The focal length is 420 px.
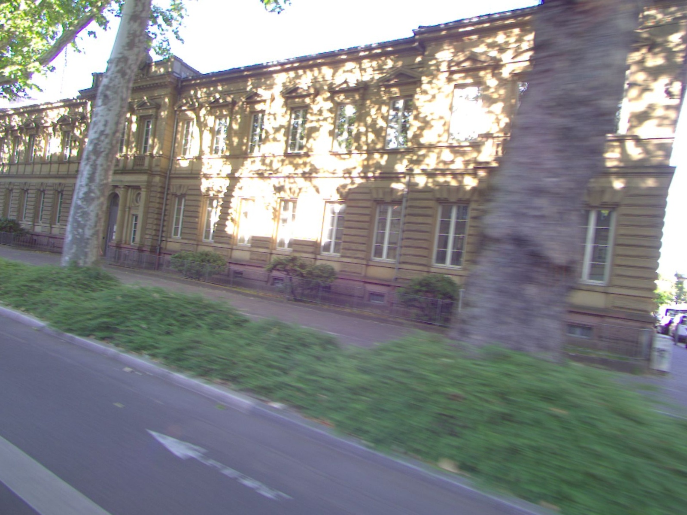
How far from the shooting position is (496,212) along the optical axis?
14.9ft

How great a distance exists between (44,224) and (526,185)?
34.7 m

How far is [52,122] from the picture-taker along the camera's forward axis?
98.5ft

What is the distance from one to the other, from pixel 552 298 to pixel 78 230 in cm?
941

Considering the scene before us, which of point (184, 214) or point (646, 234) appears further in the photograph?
point (184, 214)

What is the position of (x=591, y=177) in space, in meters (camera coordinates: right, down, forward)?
(2.52, -0.77, 4.39)

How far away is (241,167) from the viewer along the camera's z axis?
20957mm

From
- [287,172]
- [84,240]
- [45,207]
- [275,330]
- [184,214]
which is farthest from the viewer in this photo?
[45,207]

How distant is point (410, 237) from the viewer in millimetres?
15803

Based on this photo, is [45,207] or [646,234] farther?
[45,207]

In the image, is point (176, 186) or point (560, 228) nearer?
point (560, 228)

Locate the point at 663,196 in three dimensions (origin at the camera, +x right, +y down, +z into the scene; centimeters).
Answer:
(906, -165, 1232)

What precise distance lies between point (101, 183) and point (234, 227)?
11425mm

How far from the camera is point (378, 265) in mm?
17045

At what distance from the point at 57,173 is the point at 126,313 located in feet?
97.3

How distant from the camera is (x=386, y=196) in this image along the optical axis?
668 inches

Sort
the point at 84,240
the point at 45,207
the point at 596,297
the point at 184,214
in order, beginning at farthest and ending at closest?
the point at 45,207 → the point at 184,214 → the point at 596,297 → the point at 84,240

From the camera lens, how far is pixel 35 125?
3129cm

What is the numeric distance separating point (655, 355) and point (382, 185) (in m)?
10.3

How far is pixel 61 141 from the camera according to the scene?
1171 inches

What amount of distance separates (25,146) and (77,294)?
32.6 metres

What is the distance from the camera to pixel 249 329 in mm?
6849

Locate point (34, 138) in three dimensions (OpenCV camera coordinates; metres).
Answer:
(-23.60, -8.70, 31.92)
